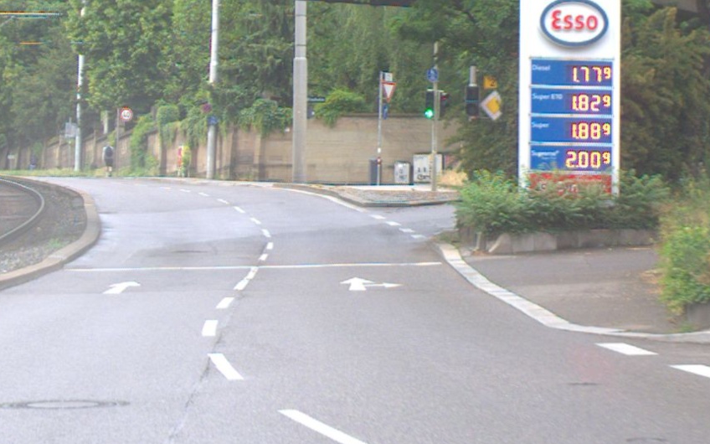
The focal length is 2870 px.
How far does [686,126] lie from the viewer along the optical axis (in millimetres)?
53676

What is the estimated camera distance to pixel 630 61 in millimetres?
51127

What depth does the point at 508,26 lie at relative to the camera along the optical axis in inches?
2047

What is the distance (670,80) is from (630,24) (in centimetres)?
183

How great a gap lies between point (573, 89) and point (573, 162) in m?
1.28

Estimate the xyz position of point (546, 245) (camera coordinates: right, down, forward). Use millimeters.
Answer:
(3243, 400, 49030)

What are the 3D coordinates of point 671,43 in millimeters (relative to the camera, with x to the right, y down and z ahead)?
(5913, -3294, 53874)

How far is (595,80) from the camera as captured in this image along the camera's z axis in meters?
51.1

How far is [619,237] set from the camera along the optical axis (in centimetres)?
4996

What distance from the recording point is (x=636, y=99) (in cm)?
5113

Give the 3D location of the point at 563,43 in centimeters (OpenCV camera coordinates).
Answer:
(367, -313, 5094)

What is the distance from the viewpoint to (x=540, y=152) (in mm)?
52241

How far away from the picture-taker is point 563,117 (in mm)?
50943

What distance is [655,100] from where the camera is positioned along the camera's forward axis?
5283cm
